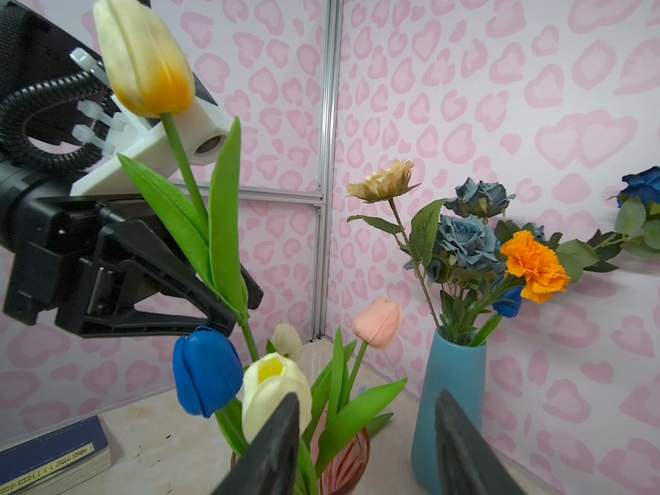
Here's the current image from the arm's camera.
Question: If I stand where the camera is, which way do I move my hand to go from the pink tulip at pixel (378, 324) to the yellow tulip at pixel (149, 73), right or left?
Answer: left

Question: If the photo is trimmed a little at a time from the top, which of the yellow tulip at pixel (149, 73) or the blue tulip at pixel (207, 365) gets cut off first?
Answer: the yellow tulip

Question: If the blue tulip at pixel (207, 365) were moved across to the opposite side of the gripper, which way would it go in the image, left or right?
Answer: right

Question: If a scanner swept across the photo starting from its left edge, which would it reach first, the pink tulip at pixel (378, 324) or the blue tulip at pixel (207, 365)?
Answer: the blue tulip

